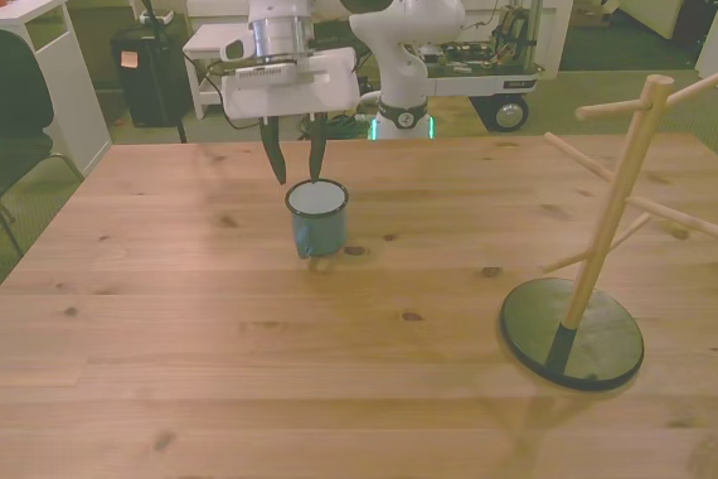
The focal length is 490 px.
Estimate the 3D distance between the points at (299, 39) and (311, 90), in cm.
6.7
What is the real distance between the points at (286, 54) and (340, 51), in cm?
7.1
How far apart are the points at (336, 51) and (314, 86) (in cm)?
5.5
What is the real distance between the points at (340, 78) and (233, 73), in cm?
16.0
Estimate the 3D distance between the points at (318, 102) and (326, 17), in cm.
14.2
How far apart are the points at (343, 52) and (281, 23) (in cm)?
8.7
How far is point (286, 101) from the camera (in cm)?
67.7
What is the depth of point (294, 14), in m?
0.636
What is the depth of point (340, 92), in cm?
64.4
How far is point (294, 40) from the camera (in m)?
0.641
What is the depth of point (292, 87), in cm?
66.9
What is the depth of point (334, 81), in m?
0.645
